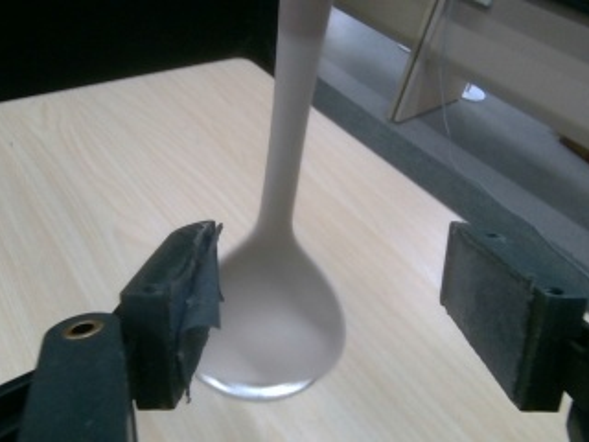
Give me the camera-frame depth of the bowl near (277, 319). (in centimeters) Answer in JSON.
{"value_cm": 34.7}

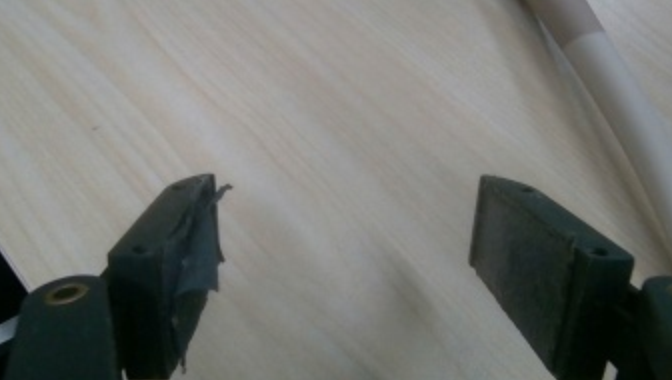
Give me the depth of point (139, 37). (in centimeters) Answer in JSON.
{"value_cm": 14.6}

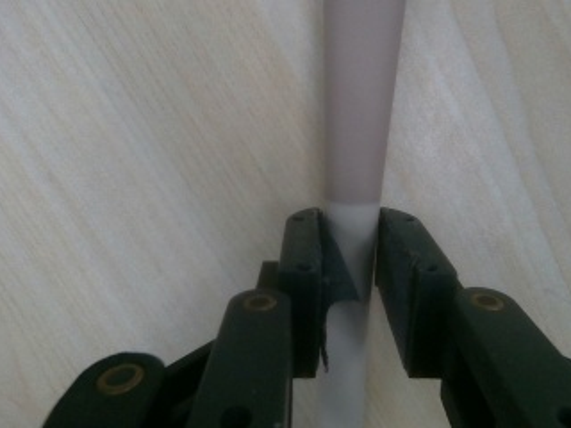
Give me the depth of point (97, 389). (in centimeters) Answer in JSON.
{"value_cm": 5.6}

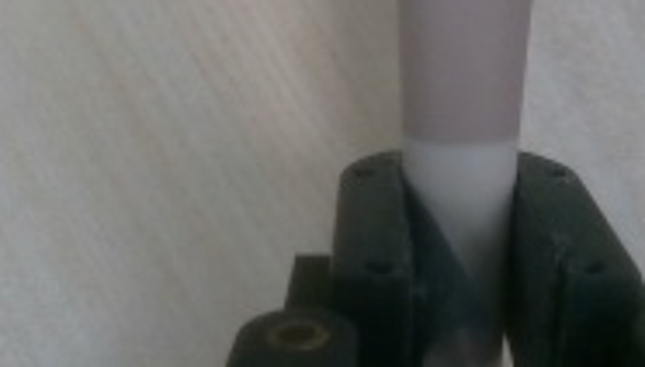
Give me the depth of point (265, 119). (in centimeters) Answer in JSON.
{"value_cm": 13.1}

